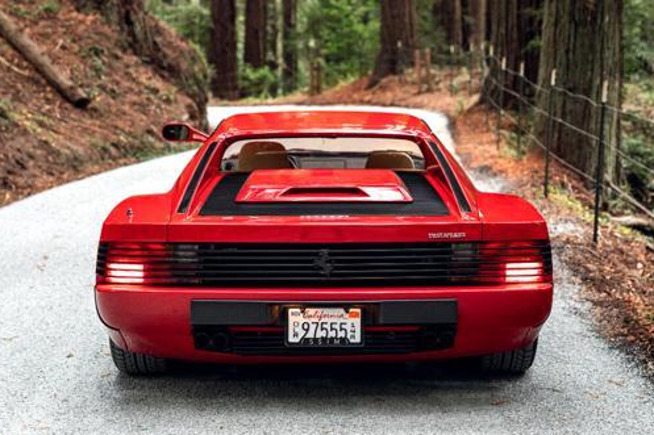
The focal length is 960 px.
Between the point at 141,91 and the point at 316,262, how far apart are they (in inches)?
600

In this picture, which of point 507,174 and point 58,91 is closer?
point 507,174

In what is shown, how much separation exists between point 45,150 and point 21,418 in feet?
32.6

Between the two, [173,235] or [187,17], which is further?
[187,17]

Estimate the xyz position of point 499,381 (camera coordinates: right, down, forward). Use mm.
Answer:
(897, 856, 4957)

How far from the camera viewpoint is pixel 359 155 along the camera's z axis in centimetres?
664

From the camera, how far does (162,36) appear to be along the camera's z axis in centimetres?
2165

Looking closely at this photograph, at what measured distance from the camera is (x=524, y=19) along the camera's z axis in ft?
58.4

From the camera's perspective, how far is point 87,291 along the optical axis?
23.0 feet

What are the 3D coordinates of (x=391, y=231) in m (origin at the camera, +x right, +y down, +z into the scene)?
(0.29, 0.07, 4.31)

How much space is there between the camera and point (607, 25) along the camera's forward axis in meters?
12.5

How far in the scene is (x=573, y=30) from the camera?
495 inches

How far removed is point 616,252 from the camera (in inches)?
330

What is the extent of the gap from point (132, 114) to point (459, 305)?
14.2 m

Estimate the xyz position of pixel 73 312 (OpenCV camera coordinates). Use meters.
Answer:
(-1.72, 0.64, 6.44)

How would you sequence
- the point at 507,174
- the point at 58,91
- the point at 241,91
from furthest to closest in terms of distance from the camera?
the point at 241,91 → the point at 58,91 → the point at 507,174

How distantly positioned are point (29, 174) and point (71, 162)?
129 centimetres

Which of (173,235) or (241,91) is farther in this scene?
(241,91)

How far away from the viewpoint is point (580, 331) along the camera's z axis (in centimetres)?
594

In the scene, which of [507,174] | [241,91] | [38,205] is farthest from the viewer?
[241,91]

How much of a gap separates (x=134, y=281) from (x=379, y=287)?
1.13 metres

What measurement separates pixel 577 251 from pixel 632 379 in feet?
10.9

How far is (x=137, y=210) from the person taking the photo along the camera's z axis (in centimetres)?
459
